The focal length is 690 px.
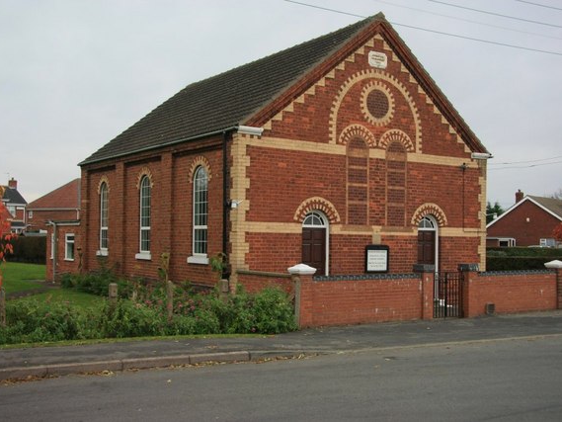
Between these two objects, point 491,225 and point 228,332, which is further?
point 491,225

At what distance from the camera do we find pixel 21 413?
810 cm

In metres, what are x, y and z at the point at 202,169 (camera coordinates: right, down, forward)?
(-2.43, -1.29, 21.59)

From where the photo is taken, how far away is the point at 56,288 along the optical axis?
28.6 metres

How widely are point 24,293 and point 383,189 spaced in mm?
14222

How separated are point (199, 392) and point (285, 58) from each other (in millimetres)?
17023

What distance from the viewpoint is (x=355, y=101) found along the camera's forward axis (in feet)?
71.3

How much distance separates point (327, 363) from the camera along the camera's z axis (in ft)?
39.3

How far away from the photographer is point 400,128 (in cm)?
2269

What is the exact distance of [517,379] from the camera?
34.3 ft

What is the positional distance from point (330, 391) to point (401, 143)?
1441 cm

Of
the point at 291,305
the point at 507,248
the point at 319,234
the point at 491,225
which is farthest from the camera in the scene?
the point at 491,225

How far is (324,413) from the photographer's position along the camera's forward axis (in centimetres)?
811

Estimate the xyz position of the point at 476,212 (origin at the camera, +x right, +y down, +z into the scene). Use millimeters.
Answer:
(6860, 69, 24393)

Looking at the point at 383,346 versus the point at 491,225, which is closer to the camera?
the point at 383,346

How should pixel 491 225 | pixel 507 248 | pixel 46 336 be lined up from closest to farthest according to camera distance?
1. pixel 46 336
2. pixel 507 248
3. pixel 491 225

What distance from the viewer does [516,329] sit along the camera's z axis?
17.2 meters

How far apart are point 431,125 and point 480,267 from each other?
533 cm

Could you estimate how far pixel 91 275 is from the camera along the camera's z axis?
88.2ft

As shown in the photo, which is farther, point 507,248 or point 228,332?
point 507,248

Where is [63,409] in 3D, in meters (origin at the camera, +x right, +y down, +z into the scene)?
(-2.60, 2.38, 8.28)

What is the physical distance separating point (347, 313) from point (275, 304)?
2.38 m

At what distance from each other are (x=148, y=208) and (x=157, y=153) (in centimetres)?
218
